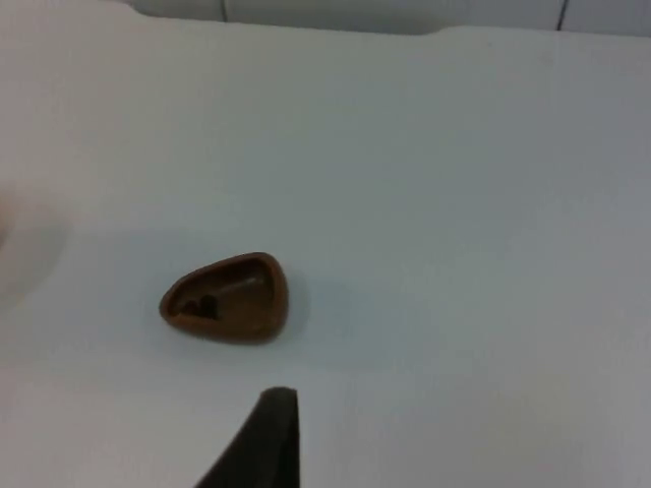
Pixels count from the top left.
Question: What's the distance to the cup from the camera position? (in meters) A rough figure will do.
Answer: Roughly 0.47 m from the viewpoint.

Question: Roughly how long would you say the cup is? (in meters) A rough figure will do.
Answer: My estimate is 0.09 m.

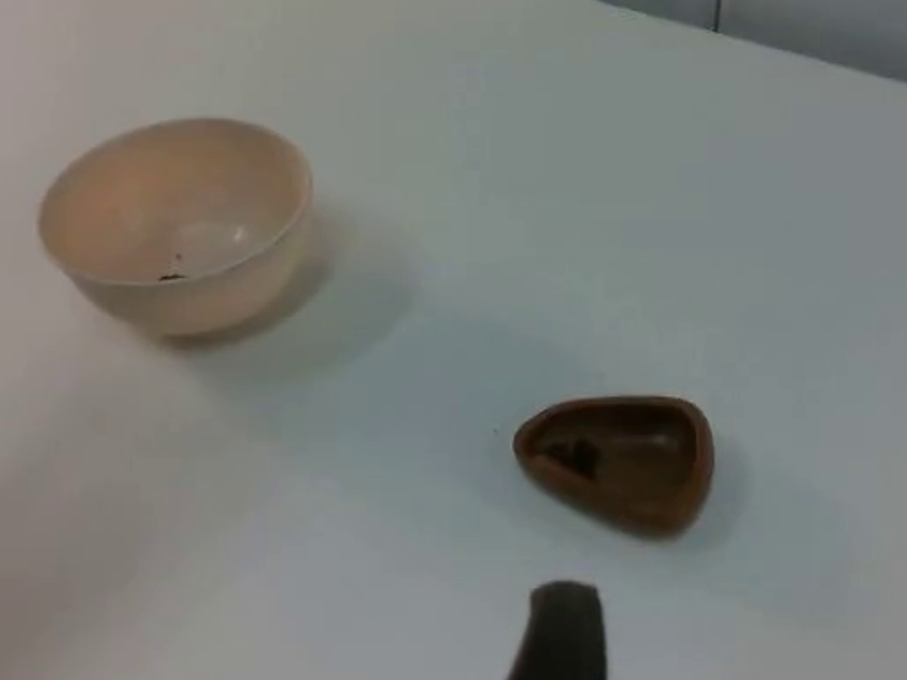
Question: What's the distance to the bowl from the camera position? (in meters) A rough figure will do.
Answer: Roughly 0.66 m from the viewpoint.

